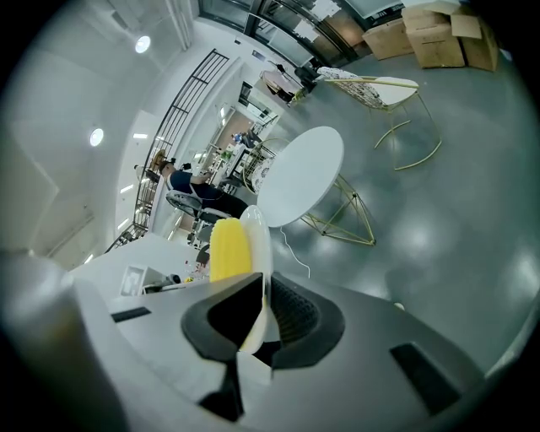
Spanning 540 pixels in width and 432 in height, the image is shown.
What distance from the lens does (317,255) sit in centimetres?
95.7

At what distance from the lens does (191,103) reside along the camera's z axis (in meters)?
3.233

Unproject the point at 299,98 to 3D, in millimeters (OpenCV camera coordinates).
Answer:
(982, -3641, 3198)

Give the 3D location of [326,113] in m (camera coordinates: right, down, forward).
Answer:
(0.999, -1.739, 1.796)

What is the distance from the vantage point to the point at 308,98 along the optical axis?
2.832 metres

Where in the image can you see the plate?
(256, 240)

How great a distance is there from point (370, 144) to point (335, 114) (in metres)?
1.138

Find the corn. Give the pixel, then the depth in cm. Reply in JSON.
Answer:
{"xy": [229, 247], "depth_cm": 13.6}

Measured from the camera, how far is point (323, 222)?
102.9 cm

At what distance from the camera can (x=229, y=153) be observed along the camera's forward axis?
265.0 centimetres

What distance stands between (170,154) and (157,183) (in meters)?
1.290

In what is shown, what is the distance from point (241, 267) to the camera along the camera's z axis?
0.127m

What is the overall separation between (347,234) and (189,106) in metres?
5.695

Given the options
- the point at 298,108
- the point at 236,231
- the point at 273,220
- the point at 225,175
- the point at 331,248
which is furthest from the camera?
the point at 298,108

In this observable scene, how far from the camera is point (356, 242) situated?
74.7 cm

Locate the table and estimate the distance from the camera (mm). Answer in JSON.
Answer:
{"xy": [302, 173], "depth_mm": 458}

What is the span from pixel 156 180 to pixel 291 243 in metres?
5.537

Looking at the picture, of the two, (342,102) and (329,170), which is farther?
(342,102)

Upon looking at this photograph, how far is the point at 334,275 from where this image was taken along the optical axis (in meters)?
0.772

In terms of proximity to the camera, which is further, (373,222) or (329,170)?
(373,222)
